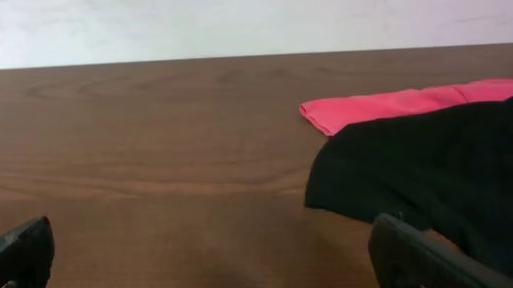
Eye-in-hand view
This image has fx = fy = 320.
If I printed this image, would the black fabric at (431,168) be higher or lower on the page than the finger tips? higher
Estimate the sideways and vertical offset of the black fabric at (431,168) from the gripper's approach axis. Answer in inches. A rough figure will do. 9 inches to the right; 4 inches down
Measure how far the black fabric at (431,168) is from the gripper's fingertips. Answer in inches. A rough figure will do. about 12 inches
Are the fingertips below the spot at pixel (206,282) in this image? no
